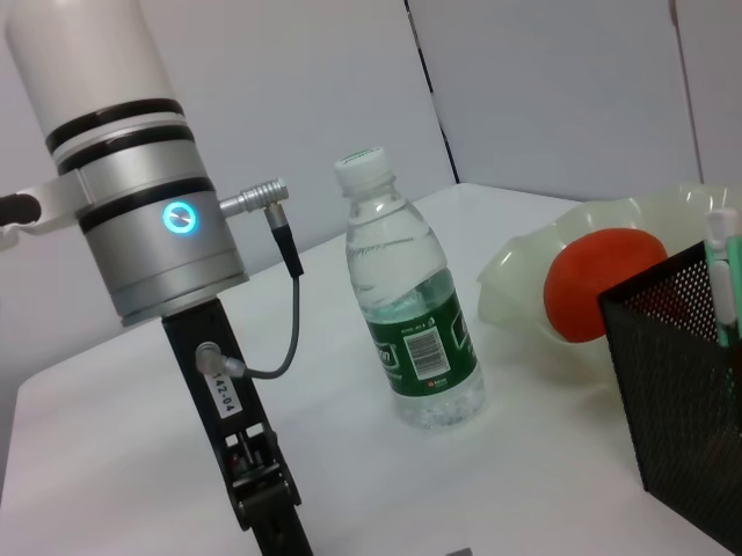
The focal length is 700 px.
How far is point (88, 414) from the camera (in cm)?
65.5
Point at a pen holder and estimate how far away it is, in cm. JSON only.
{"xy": [678, 379], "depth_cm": 27.6}
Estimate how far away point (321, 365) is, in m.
0.586
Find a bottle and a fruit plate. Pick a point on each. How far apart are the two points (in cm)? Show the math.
Bottle: pixel (398, 265), depth ≈ 40.3 cm
Fruit plate: pixel (674, 214), depth ≈ 53.3 cm
Offset in the image plane ≈ 21.5 cm
Depth offset = 53.3 − 40.3 = 13.0 cm
Distance = √(offset in the image plane² + depth offset²) = √(21.5² + 13.0²) = 25.1 cm
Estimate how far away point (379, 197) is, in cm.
40.2
